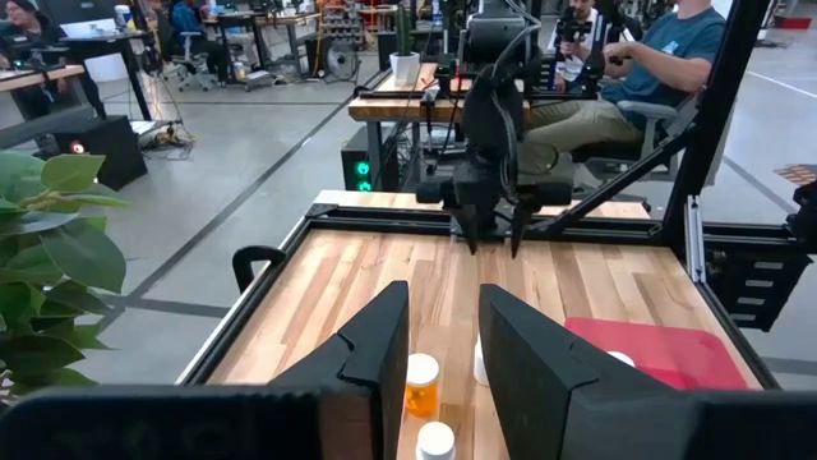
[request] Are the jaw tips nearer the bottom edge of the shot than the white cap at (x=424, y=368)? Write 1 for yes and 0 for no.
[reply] 0
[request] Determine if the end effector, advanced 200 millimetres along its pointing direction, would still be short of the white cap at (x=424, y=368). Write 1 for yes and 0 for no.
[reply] 1
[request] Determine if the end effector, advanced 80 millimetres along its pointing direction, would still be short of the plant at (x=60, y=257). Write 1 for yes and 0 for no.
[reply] 0
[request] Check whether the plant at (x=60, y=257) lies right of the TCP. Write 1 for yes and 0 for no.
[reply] 0
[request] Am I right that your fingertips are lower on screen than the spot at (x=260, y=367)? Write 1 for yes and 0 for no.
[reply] 0
